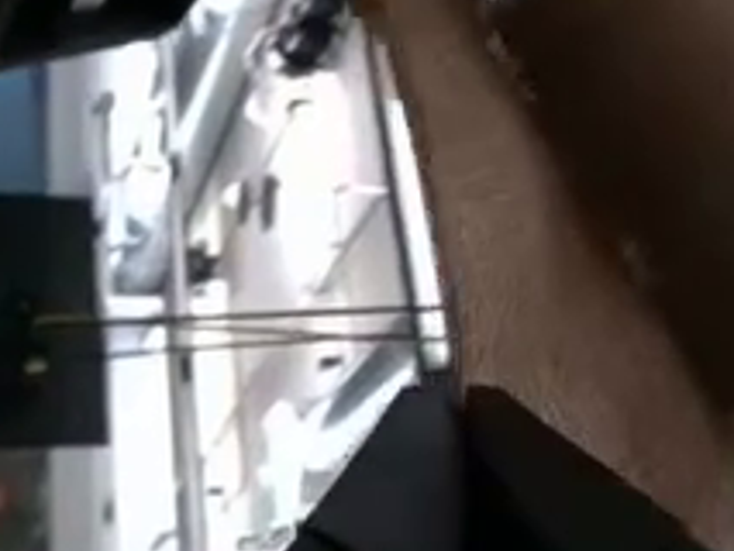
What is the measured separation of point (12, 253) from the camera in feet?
8.955

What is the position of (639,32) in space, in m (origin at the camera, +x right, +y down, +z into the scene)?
(0.035, -0.032, 0.144)

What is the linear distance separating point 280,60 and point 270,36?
0.145 meters

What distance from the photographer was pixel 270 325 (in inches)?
178.10

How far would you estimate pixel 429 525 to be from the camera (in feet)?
0.238

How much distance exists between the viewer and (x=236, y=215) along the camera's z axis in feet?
16.123

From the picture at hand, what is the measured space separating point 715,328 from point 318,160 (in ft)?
14.380

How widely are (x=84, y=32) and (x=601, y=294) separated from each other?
0.372 feet

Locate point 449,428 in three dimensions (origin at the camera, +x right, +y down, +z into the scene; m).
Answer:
(0.007, 0.012, 0.090)

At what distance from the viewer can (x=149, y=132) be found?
4983mm

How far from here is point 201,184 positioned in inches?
194.37

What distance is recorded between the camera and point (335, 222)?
4322mm

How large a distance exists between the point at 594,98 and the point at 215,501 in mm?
4524

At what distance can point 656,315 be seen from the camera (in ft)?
0.522

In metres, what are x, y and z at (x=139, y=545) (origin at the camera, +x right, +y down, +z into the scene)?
(-0.885, 1.045, 4.372)

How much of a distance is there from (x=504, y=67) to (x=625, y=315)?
0.126 feet

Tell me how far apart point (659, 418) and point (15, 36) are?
0.125 meters

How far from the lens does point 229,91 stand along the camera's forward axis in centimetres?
506.2
